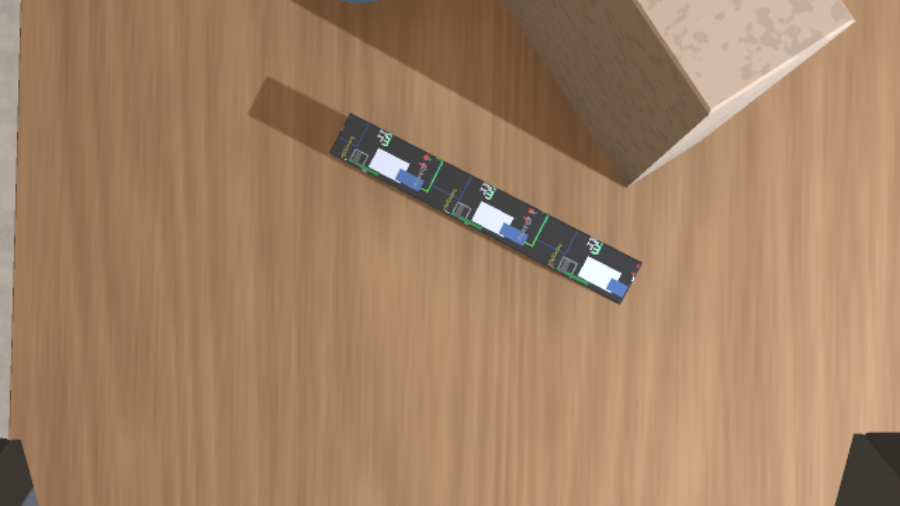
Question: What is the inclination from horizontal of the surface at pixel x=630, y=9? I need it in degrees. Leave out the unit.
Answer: 89

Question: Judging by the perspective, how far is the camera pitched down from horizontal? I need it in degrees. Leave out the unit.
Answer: 83

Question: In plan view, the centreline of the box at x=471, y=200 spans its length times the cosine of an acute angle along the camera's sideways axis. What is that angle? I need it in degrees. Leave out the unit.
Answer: 28

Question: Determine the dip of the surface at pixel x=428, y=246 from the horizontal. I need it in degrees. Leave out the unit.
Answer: 0

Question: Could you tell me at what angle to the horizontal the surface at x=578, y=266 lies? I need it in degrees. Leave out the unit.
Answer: 0

